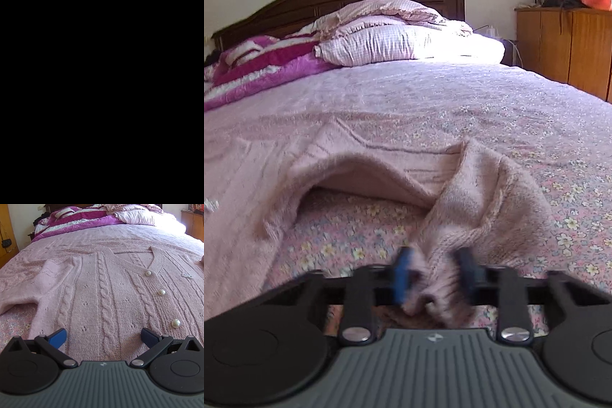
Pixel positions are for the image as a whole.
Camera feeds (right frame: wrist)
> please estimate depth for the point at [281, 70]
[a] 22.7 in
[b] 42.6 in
b
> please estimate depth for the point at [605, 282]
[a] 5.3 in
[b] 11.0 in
a
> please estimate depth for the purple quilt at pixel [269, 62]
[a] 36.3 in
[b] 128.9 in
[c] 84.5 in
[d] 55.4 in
d
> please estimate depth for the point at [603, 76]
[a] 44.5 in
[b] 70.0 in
a
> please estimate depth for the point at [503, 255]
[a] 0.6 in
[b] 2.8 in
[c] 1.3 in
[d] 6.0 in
d
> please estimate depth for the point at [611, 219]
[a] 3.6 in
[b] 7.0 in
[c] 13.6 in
b
